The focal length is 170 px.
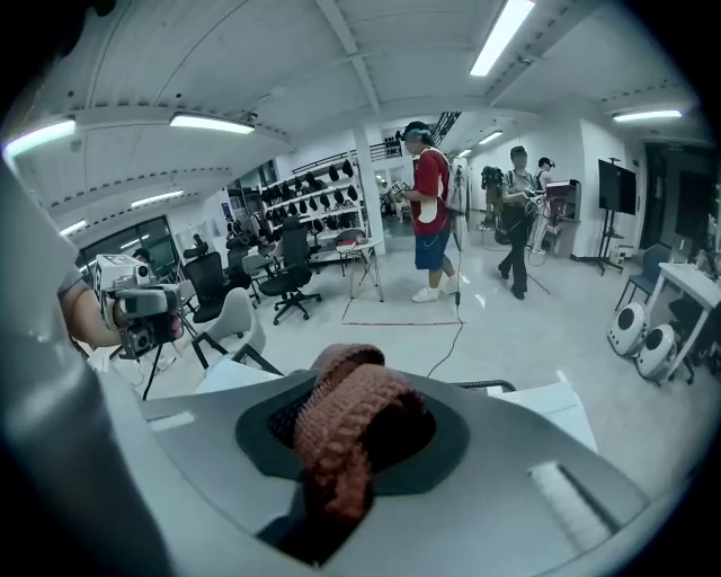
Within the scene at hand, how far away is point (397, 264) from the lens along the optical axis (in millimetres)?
3022

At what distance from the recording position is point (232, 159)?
9.377ft

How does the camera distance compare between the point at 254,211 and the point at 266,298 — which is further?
the point at 254,211

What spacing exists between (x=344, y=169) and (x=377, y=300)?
2196mm

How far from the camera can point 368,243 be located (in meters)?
1.812

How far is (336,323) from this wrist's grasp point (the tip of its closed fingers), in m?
1.749

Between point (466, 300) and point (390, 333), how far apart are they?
96.1 centimetres

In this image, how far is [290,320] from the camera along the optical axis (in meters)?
2.007

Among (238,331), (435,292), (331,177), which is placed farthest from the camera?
(331,177)

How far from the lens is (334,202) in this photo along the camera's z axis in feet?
9.659

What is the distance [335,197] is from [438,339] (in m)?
2.717

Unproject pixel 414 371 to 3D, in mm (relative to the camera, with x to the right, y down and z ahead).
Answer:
(393, 624, 1118)

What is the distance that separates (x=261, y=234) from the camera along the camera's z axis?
6626mm

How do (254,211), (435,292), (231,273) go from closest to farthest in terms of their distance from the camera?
1. (435,292)
2. (231,273)
3. (254,211)

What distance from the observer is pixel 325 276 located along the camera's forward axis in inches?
121.30

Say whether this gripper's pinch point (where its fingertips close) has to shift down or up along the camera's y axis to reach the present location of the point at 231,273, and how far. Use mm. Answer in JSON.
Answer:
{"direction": "up", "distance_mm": 221}

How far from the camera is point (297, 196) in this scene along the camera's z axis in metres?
2.987

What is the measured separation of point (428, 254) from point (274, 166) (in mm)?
9919

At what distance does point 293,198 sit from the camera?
2.974 m

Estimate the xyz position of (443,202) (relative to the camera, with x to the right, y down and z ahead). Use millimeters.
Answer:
(721, -712, 1293)

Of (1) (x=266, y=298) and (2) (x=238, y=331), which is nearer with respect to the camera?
(2) (x=238, y=331)

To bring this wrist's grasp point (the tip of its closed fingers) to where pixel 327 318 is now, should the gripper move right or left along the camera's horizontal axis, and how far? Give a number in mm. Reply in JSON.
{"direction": "left", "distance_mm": 366}

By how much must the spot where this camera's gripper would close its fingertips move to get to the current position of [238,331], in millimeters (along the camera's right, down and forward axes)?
(-781, 253, 841)

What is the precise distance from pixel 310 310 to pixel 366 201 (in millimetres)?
2433

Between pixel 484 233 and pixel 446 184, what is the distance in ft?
8.231

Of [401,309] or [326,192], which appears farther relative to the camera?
[326,192]

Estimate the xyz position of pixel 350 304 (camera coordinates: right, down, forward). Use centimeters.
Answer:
(-10.7, 24.8, 209.5)
